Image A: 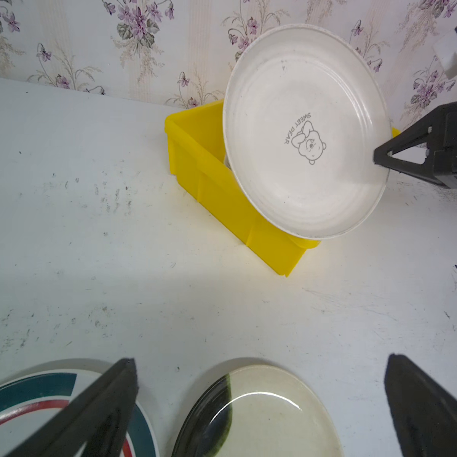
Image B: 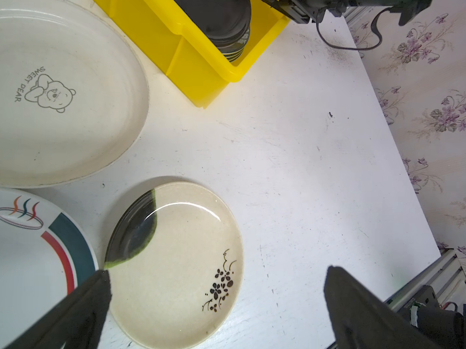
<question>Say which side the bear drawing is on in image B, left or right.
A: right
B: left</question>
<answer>B: left</answer>
